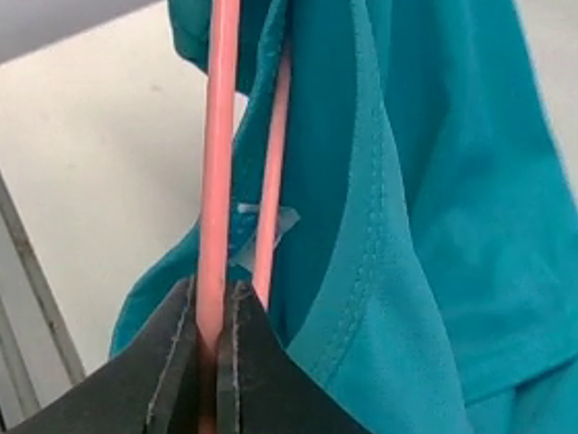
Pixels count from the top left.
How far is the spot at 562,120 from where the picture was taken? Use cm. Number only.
50.6
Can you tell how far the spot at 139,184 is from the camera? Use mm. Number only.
536
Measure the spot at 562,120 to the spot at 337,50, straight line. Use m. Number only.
0.371
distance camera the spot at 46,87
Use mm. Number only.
672
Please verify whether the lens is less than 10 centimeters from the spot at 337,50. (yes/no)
no
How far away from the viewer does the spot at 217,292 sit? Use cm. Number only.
12.6
